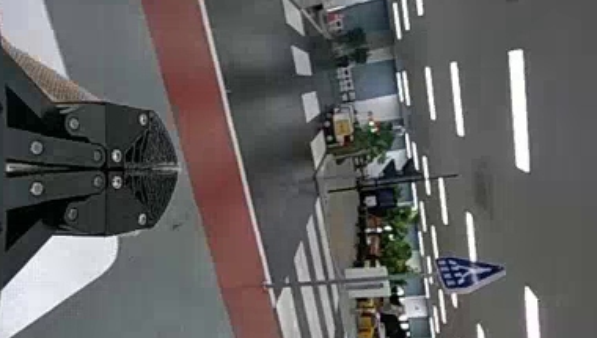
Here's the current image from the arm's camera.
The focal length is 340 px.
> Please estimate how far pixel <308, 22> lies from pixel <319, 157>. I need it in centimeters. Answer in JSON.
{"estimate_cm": 409.9}
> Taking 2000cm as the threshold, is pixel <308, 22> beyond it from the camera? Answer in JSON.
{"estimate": false}
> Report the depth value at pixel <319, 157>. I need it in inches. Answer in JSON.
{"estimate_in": 299.5}
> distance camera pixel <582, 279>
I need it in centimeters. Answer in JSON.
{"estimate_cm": 289.1}
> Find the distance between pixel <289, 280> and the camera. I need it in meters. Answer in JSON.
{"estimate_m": 4.061}
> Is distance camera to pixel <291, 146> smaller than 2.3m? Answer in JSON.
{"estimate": false}
